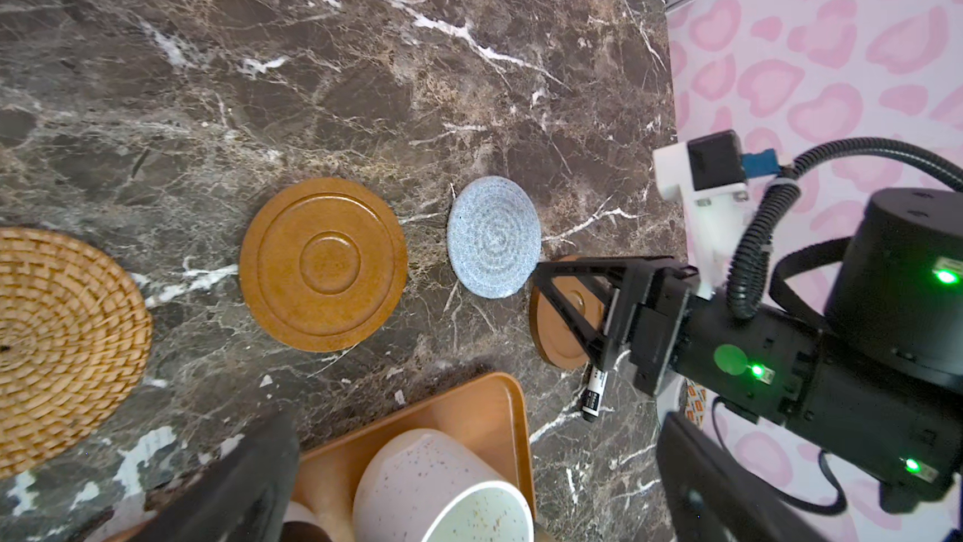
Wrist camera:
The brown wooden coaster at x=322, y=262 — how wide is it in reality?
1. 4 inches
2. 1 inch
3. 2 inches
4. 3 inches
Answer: 1
